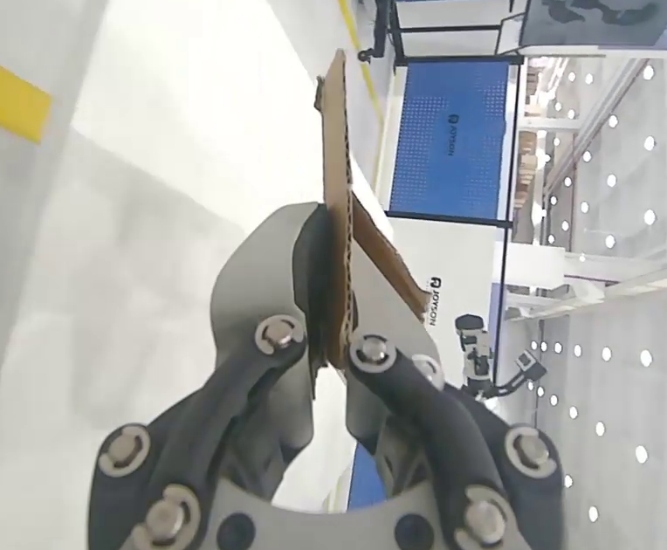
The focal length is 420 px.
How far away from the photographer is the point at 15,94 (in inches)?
27.23

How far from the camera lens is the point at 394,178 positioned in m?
3.764

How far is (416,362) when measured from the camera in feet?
0.295

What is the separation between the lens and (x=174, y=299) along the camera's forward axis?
10.31 inches

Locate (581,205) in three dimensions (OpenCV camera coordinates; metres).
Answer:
(3.463, -0.963, 5.716)

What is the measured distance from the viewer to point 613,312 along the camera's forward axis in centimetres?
575.1

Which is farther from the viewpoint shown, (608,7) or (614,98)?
(614,98)

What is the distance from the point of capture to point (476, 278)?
3.424 m

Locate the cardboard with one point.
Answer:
(340, 209)

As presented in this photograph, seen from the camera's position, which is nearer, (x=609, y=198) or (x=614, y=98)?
(x=614, y=98)

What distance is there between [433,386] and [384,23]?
10.085ft

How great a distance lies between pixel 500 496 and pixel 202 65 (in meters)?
0.264

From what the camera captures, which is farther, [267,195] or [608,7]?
[608,7]

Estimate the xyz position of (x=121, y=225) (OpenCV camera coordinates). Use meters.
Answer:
(-0.107, -0.025, 0.208)

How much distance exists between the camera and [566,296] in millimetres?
5803

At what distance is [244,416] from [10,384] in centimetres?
14.2

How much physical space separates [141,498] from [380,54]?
10.098 ft

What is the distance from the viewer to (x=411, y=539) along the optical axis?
62mm
